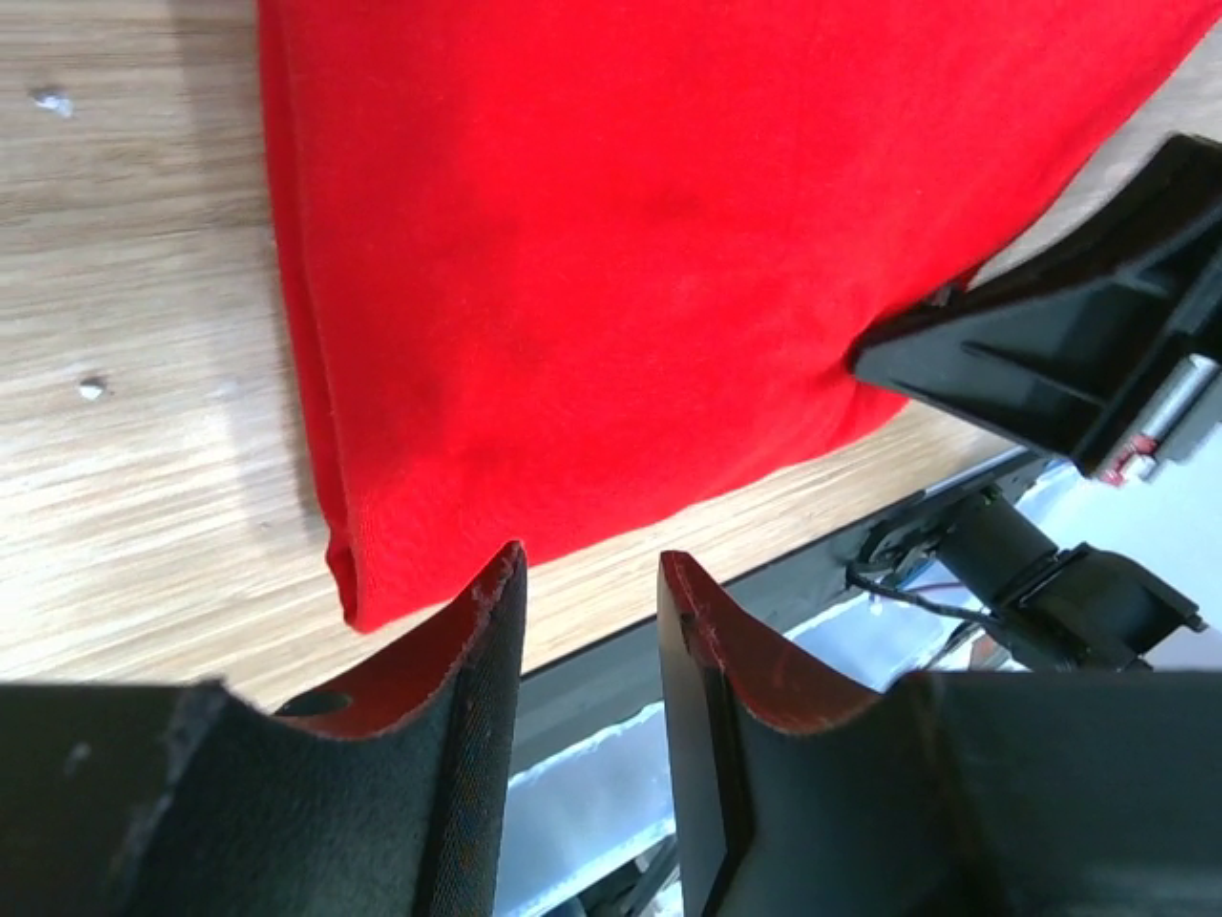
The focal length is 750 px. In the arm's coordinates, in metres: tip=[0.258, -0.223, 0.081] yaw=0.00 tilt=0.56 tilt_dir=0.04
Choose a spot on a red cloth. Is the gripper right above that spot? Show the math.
Red cloth: pixel (592, 237)
Spot straight below the gripper: (467, 383)
Offset right in the image ≈ 0.034 m
Offset up in the image ≈ 0.031 m
Image right, in the arm's axes = (cos(yaw), sin(yaw)) = (cos(0.00), sin(0.00)) = (1.000, 0.000)
Image up, in the arm's axes = (-sin(yaw), cos(yaw)) = (0.000, 1.000)
Move = offset right × image right + offset up × image up = 0.034 × (1.000, 0.000) + 0.031 × (0.000, 1.000) = (0.034, 0.031) m
Goal = tip + move = (0.258, -0.223) + (0.034, 0.031) = (0.292, -0.192) m
Length of the move = √(0.034² + 0.031²) = 0.046 m
Lined up (within 0.02 m)? 0.046 ≥ 0.02, so no
